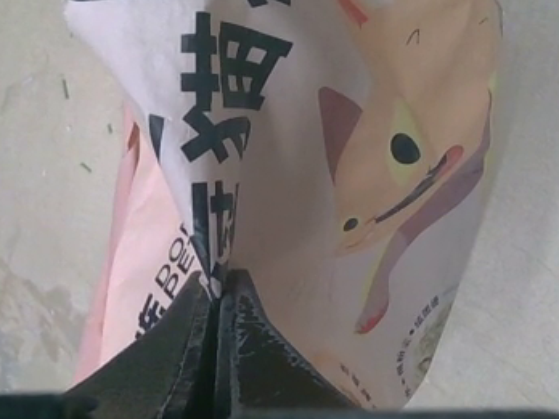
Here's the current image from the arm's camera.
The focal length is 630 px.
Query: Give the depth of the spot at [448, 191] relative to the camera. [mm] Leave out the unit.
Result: 194
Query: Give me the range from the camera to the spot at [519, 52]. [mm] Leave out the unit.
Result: 262
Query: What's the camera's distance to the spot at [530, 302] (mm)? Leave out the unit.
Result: 281
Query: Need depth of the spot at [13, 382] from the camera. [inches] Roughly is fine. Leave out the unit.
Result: 15
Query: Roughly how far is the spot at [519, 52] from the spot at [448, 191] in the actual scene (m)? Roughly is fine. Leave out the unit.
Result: 0.10
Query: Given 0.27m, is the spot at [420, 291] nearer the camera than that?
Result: yes
